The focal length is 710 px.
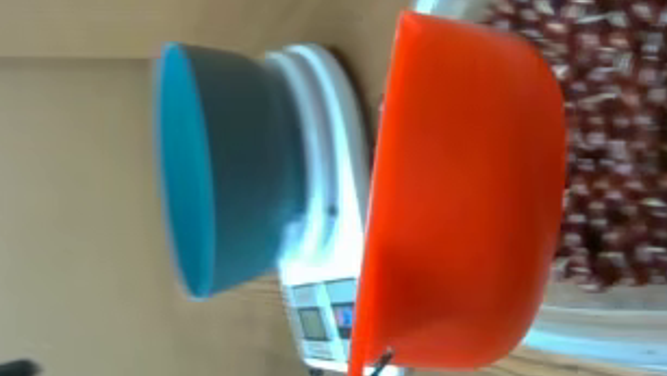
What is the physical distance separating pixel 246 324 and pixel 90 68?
0.65 metres

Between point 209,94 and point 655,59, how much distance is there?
0.879ft

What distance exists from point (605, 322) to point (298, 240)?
28.3cm

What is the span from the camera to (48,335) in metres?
1.14

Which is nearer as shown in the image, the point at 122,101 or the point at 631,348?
the point at 631,348

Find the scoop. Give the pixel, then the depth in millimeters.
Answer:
(468, 194), 96 millimeters

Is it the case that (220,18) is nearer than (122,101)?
Yes

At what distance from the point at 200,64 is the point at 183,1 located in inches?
21.60

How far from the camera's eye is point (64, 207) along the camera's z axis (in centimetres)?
117.1

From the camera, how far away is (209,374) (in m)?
0.97

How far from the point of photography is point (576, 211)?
7.98 inches

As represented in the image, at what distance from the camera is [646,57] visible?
17.2cm

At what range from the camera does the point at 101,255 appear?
3.904 feet

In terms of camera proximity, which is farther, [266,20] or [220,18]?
[220,18]

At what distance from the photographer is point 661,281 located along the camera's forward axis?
184 millimetres

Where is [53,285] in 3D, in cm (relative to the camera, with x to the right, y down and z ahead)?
(-44.9, 15.7, 115.5)

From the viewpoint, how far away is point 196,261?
0.50 meters

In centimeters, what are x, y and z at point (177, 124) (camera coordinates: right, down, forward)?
(-11.5, -4.7, 52.6)
